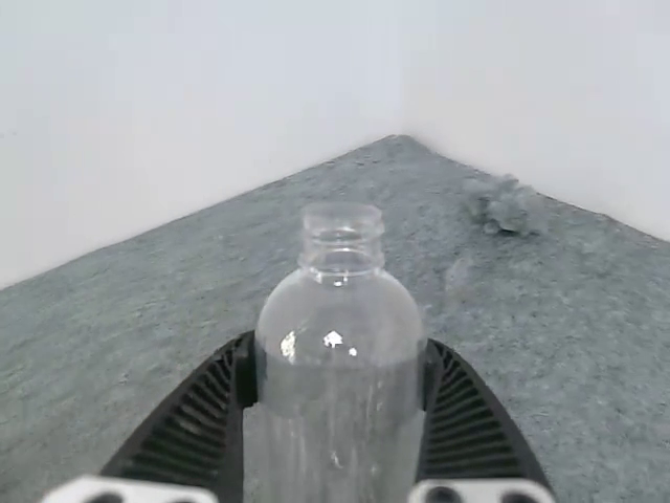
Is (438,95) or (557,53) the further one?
(438,95)

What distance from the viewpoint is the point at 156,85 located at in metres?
0.437

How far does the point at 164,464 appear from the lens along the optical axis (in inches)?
3.28

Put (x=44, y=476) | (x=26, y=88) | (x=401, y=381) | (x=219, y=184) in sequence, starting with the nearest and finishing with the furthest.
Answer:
(x=401, y=381)
(x=44, y=476)
(x=26, y=88)
(x=219, y=184)

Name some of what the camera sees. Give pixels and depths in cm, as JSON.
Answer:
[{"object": "uncapped bottle", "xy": [337, 304], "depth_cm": 12.0}]

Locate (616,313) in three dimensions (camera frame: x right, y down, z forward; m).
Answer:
(0.196, 0.044, 0.343)

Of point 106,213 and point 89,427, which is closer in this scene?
point 89,427

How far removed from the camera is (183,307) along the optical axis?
39.3 centimetres

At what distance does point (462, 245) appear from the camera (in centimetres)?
42.7

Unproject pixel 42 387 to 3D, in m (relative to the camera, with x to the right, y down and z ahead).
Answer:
(-0.216, 0.096, 0.338)

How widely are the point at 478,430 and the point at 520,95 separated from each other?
0.444 meters

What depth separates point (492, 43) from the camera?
46.6 cm

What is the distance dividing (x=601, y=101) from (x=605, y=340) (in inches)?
8.29

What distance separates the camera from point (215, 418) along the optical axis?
0.098m

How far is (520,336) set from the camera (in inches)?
13.15

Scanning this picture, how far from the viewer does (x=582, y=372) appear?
30.6cm

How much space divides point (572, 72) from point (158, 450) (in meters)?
0.447

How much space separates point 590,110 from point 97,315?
457 millimetres
